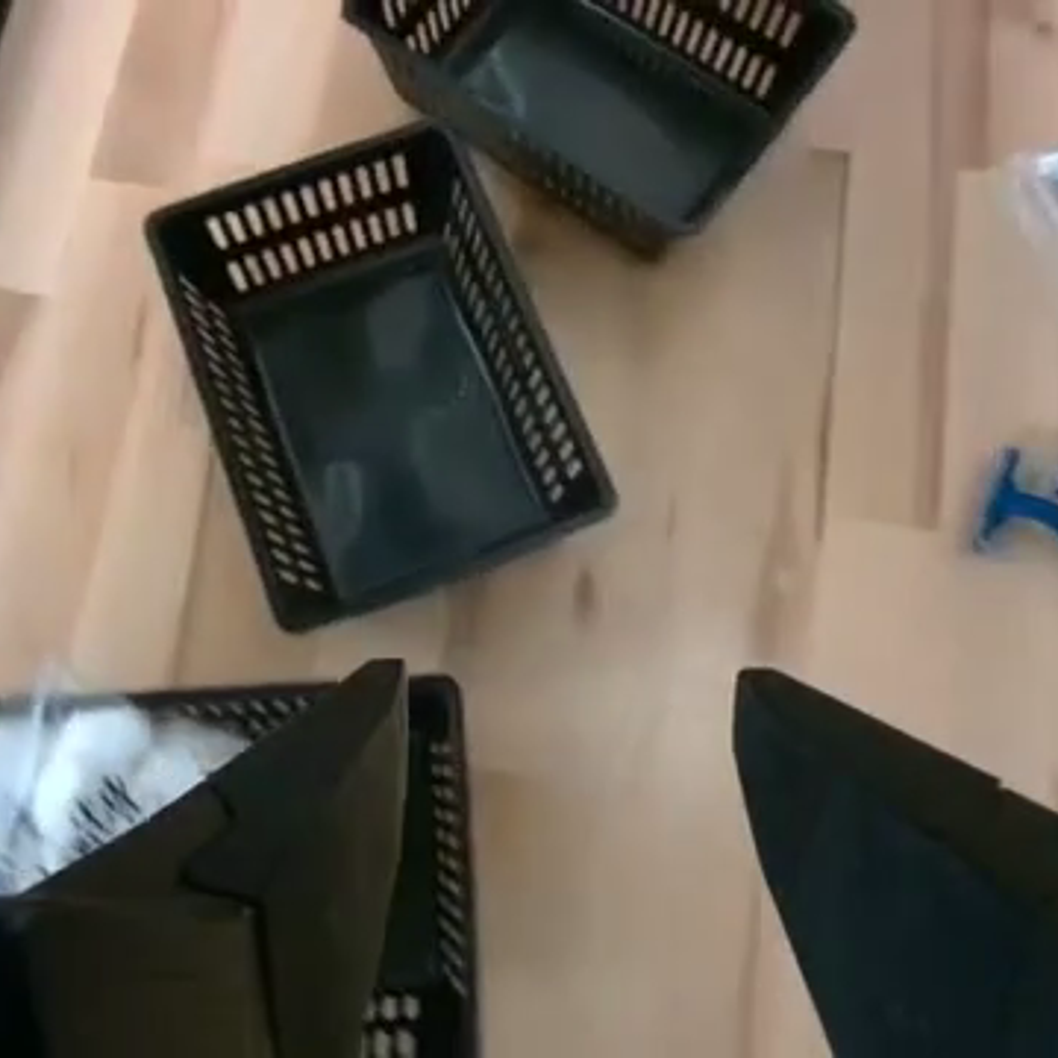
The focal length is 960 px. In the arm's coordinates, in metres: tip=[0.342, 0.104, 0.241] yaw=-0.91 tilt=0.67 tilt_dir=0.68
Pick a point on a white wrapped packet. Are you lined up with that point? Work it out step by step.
White wrapped packet: at (13, 794)
Going straight down, the gripper lands at: (533, 804)
Error right in the image ~ -0.143 m
Error up in the image ~ -0.002 m
Image right, in the arm's axes = (cos(yaw), sin(yaw)) = (cos(-0.91), sin(-0.91)) = (0.614, -0.790)
Image up, in the arm's axes = (-sin(yaw), cos(yaw)) = (0.790, 0.614)
Move = error right * image right + error up * image up = -0.143 * (0.614, -0.790) + (-0.002) * (0.790, 0.614) = (-0.089, 0.112) m
Goal = tip + move = (0.342, 0.104) + (-0.089, 0.112) = (0.253, 0.216) m
Distance to move = sqrt((-0.089)**2 + 0.112**2) = 0.143 m
Lined up (within 0.02 m)? 0.143 >= 0.02, so no
